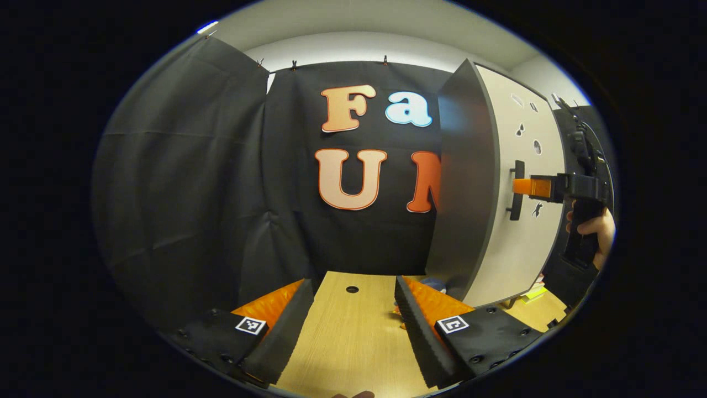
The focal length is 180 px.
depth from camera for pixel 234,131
597 millimetres
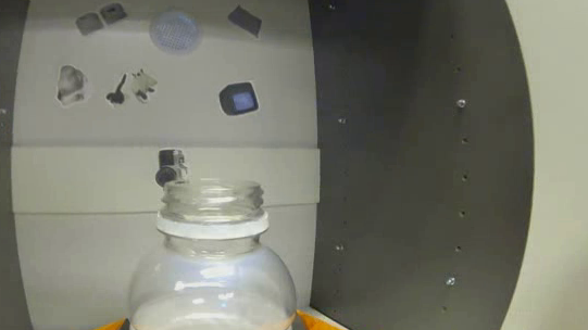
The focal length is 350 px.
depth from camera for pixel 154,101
347 millimetres
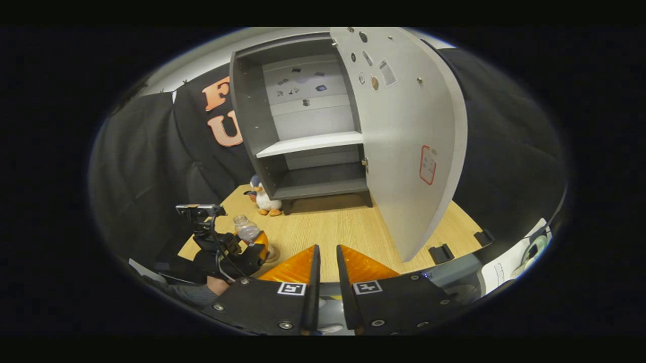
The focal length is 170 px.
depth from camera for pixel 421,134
142 millimetres
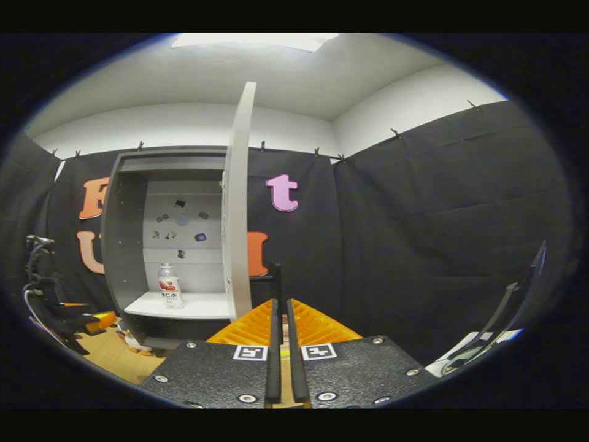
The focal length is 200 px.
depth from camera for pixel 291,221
1020 millimetres
